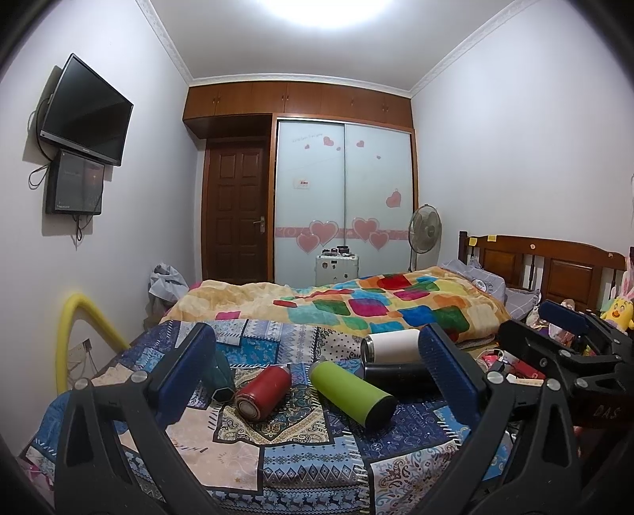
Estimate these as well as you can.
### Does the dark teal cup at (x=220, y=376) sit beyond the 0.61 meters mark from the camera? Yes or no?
no

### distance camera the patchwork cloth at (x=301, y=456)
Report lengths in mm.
239

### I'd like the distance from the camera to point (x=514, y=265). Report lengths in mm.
1148

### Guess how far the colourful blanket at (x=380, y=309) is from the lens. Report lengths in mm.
989

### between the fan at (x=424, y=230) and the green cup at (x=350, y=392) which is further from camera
fan

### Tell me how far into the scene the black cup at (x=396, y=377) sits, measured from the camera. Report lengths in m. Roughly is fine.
0.37

